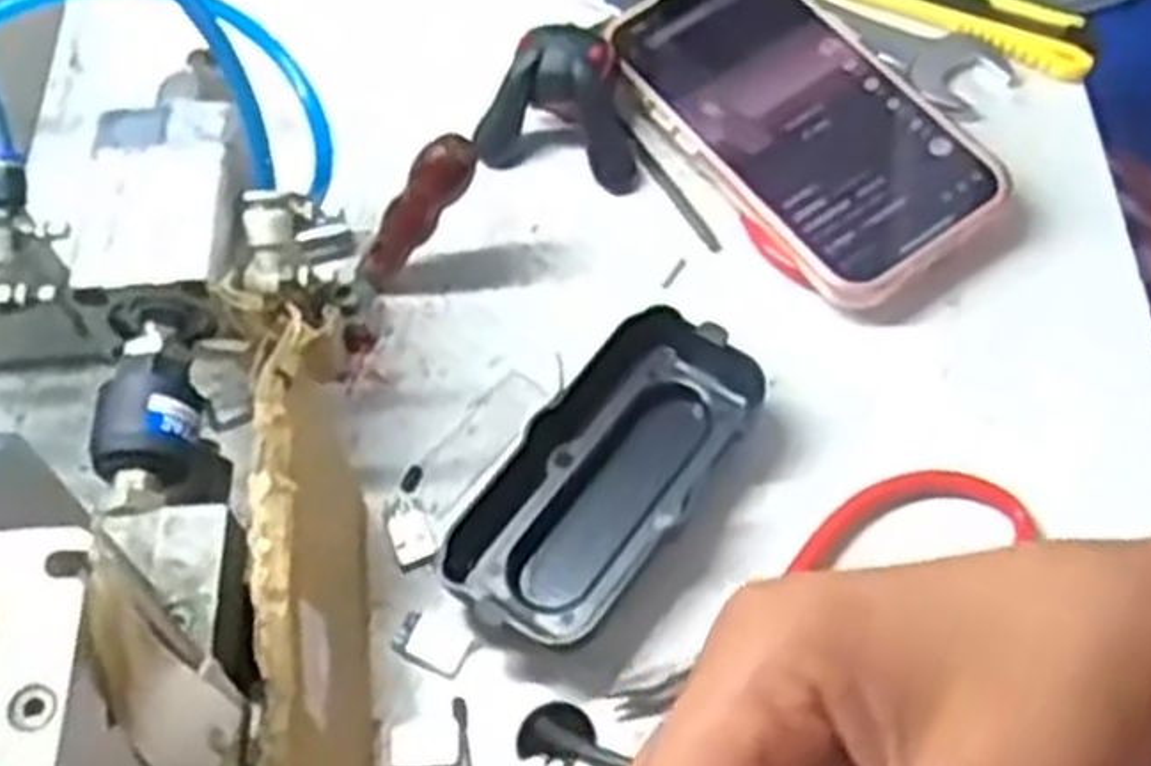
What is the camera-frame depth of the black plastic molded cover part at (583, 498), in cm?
43.0
